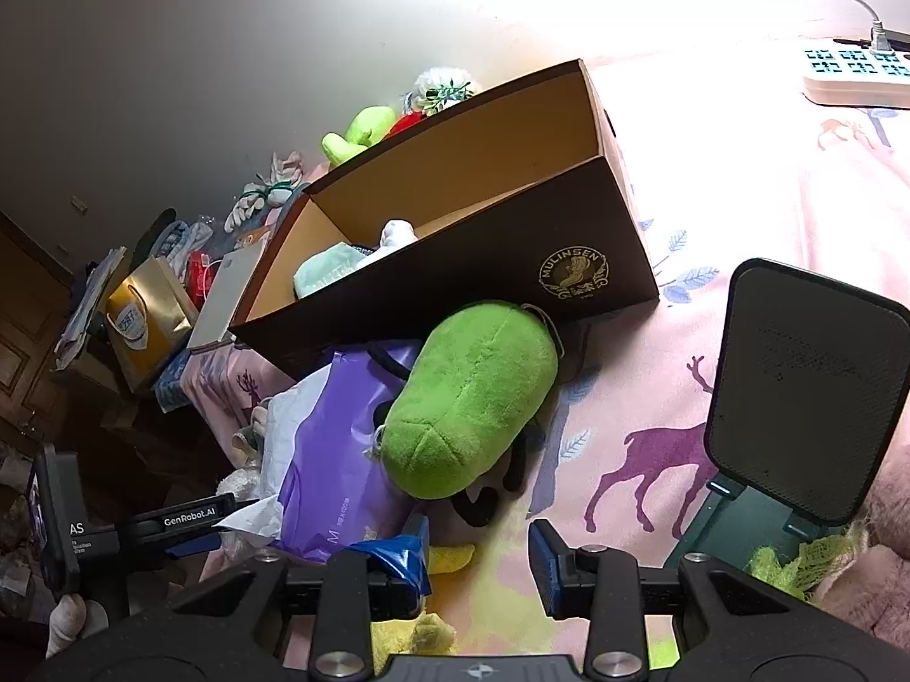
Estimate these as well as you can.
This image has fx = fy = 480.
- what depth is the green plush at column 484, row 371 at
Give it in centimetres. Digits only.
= 23.7
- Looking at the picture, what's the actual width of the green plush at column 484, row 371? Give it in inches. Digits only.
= 2.6
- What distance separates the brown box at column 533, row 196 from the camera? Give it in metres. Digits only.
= 0.228
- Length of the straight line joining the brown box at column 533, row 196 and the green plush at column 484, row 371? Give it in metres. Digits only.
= 0.096
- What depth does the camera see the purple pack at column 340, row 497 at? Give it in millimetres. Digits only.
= 248
